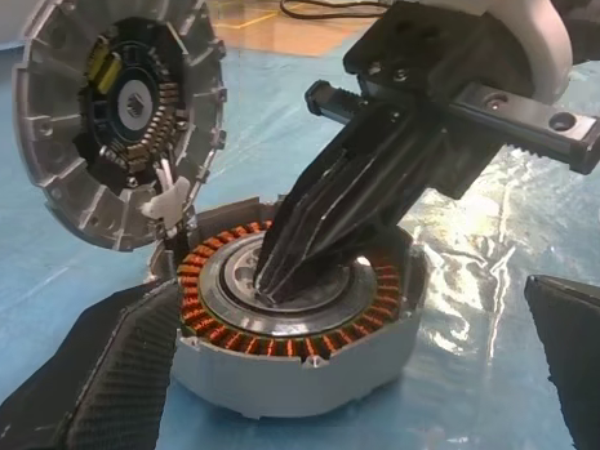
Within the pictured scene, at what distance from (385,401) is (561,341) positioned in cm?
9.7

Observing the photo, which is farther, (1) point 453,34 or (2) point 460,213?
(2) point 460,213

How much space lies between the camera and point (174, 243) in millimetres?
179

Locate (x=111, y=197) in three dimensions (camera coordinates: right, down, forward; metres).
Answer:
(-0.055, -0.008, 0.149)

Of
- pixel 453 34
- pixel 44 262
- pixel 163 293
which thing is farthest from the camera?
pixel 44 262

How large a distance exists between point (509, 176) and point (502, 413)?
0.684ft

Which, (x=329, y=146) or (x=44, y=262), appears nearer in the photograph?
(x=329, y=146)

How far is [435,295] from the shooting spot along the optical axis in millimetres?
227

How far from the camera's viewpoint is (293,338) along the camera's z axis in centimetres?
15.0

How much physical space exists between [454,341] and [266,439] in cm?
8.8

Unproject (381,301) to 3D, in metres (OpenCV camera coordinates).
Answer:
(0.027, 0.025, 0.164)

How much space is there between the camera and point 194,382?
0.508ft

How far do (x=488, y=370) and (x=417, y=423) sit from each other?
4.0 centimetres

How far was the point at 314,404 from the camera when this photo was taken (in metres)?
0.15

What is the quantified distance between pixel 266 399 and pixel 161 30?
0.368ft

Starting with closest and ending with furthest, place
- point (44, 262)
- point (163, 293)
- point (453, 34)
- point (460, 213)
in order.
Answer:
point (163, 293)
point (453, 34)
point (44, 262)
point (460, 213)

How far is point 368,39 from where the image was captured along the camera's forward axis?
158 millimetres

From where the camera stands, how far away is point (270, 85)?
504mm

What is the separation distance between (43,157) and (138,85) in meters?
0.04

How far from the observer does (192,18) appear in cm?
15.4

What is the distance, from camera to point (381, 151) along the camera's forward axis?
15.2 centimetres

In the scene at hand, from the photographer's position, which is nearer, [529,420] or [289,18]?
[529,420]

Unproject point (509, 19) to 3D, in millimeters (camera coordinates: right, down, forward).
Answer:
(61, -60, 149)
